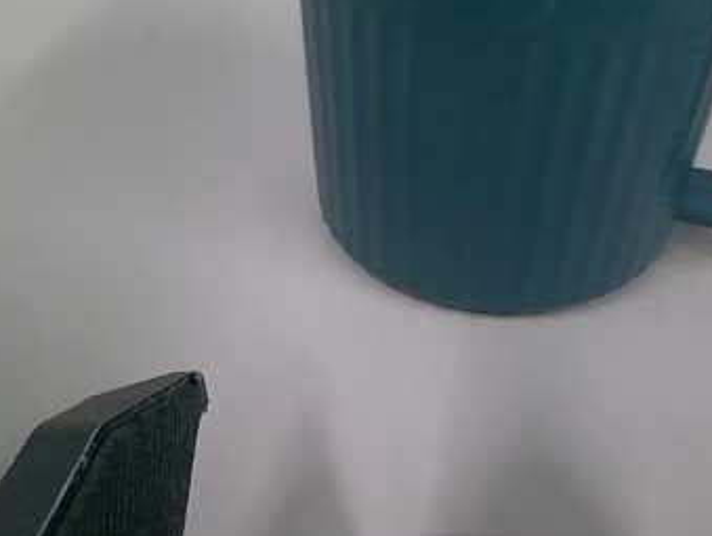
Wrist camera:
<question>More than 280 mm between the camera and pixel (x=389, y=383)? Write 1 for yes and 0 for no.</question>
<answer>0</answer>
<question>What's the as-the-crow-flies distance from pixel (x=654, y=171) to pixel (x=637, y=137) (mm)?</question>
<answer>I get 10 mm.</answer>
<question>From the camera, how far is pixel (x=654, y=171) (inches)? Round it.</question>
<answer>Looks like 5 in.</answer>
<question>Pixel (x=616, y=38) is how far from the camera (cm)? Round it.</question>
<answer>Pixel (x=616, y=38) sits about 11 cm away.</answer>
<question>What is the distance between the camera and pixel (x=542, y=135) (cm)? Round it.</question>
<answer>Roughly 12 cm.</answer>
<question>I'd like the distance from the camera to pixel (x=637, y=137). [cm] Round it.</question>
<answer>It's roughly 13 cm from the lens.</answer>
